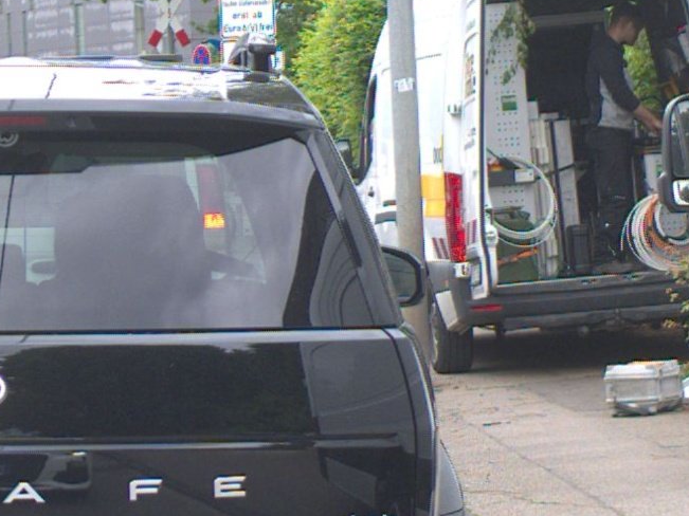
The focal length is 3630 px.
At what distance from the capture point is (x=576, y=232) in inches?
922

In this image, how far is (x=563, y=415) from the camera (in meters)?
20.3

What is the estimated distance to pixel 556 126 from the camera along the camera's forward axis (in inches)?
923

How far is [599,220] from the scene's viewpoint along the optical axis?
2386 centimetres

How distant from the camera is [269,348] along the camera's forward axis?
613 cm

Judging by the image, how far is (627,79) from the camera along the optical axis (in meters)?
23.4

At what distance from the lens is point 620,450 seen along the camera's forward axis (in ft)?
59.3

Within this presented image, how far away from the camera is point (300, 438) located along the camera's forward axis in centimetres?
618

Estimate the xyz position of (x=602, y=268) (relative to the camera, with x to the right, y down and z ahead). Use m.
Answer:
(1.67, 0.06, 23.62)

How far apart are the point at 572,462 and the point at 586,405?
10.5 ft

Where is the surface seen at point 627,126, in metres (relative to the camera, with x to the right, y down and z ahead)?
(1.81, -0.84, 23.47)

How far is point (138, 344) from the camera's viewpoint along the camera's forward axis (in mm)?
6156

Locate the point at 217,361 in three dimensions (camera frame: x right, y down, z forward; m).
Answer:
(-0.21, 0.17, 6.13)
